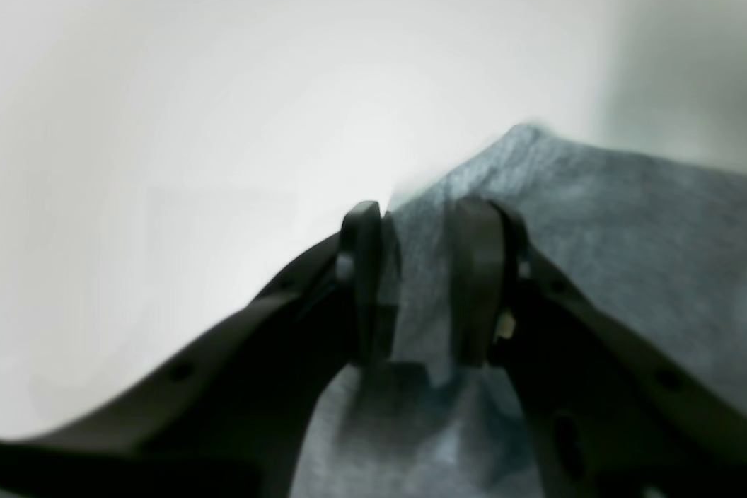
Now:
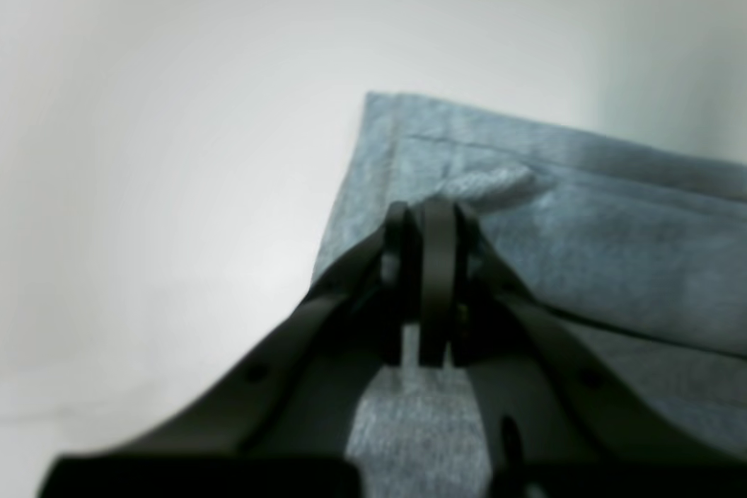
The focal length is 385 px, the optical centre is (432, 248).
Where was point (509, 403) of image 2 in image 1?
on the gripper
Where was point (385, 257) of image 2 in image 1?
on the gripper
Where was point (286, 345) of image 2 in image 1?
on the gripper
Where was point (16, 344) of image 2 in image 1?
out of view
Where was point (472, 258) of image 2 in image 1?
on the gripper
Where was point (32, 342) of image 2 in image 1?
out of view
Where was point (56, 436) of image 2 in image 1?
out of view
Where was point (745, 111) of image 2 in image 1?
out of view
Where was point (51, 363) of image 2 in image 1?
out of view
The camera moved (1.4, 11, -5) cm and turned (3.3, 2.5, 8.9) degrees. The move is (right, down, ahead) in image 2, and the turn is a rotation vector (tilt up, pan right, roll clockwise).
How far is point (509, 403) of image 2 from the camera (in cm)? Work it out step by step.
Same point in image 1: it moves with the camera, so can't triangulate
Estimated depth ≈ 7.8 cm
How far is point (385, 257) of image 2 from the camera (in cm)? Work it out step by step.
Same point in image 1: it moves with the camera, so can't triangulate
Estimated depth ≈ 9.6 cm
